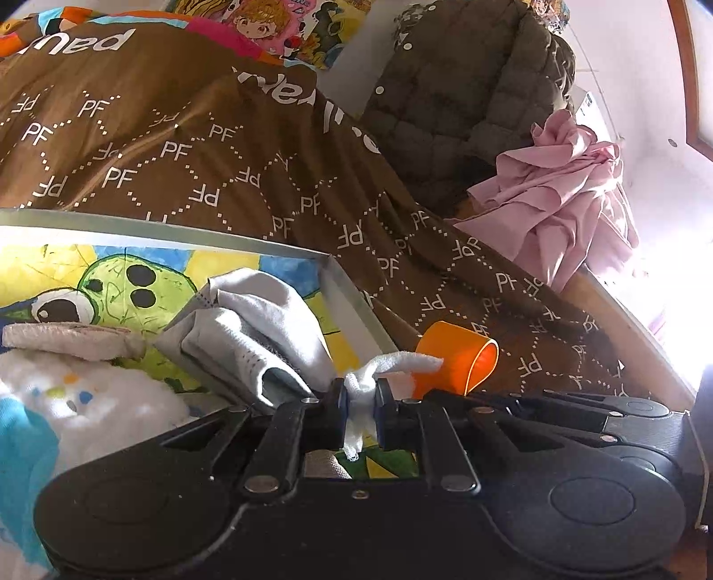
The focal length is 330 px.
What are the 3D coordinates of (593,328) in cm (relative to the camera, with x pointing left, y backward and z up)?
(-32.9, -38.5, -2.9)

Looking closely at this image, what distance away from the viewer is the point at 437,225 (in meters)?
0.446

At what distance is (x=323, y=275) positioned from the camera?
35.1 centimetres

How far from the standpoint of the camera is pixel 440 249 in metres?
0.444

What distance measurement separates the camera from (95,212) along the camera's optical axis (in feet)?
0.727

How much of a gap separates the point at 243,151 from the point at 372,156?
0.695 feet

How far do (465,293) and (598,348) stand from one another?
0.702ft

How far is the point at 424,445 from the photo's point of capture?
2.96 inches

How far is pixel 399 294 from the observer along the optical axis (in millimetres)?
409

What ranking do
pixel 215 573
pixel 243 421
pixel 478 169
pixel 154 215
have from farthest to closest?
pixel 478 169 > pixel 154 215 > pixel 243 421 > pixel 215 573

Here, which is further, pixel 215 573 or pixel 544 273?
pixel 544 273

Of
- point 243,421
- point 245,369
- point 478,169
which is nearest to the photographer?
point 243,421

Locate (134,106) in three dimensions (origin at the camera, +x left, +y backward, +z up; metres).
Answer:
(0.268, -0.269, 0.237)

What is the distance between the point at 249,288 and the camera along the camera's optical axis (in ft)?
0.501

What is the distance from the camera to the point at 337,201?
418 mm

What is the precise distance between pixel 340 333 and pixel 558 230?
1.240 feet

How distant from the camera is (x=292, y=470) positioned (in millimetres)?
64

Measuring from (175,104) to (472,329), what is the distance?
18.10 inches

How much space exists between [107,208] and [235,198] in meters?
0.145

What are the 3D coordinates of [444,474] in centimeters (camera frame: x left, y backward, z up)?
(-1.8, -6.2, -3.5)

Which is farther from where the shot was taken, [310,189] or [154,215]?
[310,189]

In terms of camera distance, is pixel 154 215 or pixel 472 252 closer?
pixel 154 215

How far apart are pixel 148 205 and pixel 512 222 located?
48.0cm
